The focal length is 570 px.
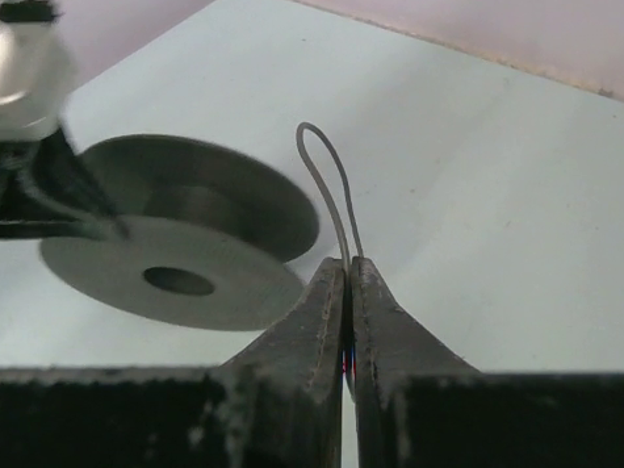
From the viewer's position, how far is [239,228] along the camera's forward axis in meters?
0.43

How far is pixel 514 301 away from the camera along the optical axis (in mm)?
491

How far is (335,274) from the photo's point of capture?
0.422 feet

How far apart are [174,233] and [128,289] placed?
0.359 feet

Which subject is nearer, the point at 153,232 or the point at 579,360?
the point at 153,232

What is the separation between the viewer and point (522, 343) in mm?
466

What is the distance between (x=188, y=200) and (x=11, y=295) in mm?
293

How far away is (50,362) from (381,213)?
343mm

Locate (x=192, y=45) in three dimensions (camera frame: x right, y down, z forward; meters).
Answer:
(-0.181, -0.287, 0.856)

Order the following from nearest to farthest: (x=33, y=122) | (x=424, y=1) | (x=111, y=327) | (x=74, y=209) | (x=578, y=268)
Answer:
(x=33, y=122)
(x=74, y=209)
(x=578, y=268)
(x=111, y=327)
(x=424, y=1)

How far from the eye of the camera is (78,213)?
32.3 centimetres

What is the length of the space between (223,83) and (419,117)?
0.28m

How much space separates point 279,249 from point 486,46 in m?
0.46

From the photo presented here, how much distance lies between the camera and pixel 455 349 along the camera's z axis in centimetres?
47.5

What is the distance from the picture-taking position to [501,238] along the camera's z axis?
1.757ft

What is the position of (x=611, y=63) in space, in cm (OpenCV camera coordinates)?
(35.5, -20.2, 63.5)

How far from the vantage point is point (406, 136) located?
25.62 inches

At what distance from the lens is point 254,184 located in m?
0.42

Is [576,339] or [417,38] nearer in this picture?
[576,339]

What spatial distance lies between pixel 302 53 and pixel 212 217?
1.490 feet

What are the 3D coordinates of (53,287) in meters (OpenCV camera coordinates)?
(-0.262, 0.053, 0.594)

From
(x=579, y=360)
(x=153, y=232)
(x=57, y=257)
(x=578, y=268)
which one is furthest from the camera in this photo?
(x=578, y=268)

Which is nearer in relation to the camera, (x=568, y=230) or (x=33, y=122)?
(x=33, y=122)
